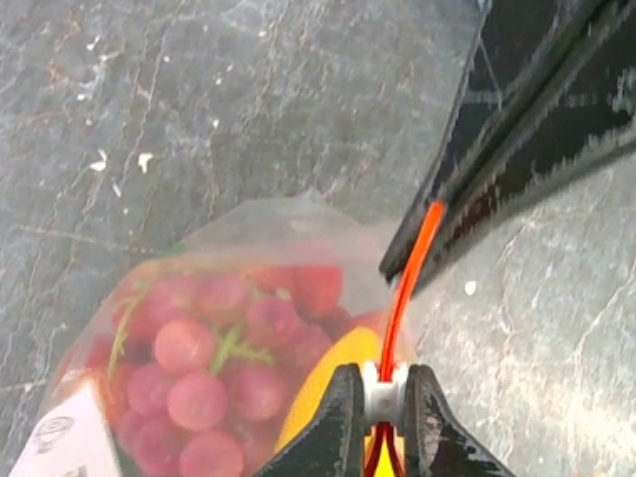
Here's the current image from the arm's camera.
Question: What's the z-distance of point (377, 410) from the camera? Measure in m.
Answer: About 0.126 metres.

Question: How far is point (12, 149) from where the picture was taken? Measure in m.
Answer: About 0.389 metres.

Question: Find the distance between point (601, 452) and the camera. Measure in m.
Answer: About 0.363 metres.

